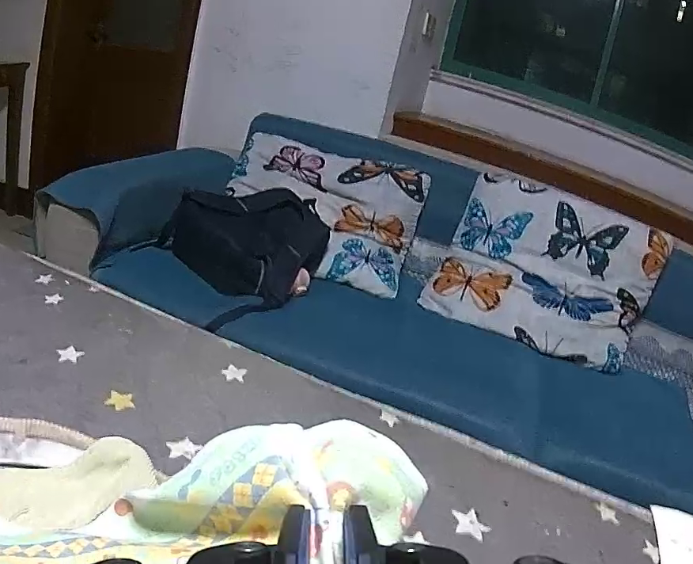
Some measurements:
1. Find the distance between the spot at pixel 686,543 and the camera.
399 millimeters.
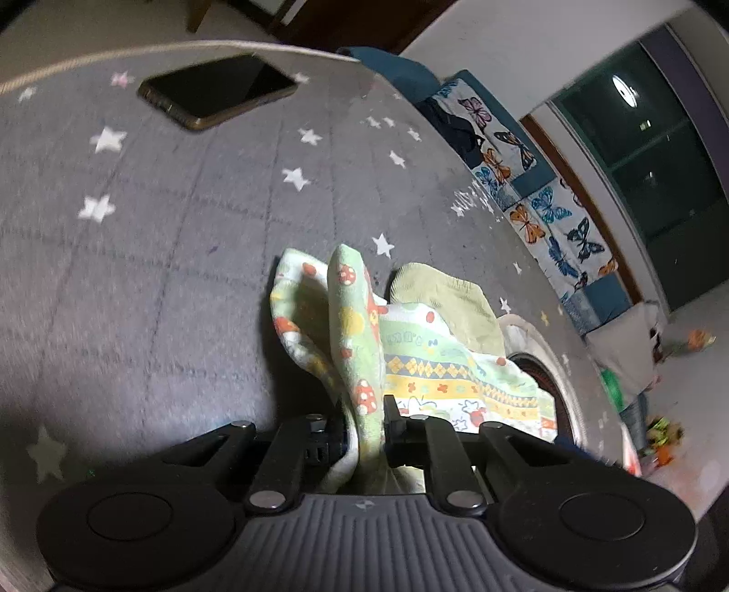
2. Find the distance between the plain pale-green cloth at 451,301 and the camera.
271 millimeters.
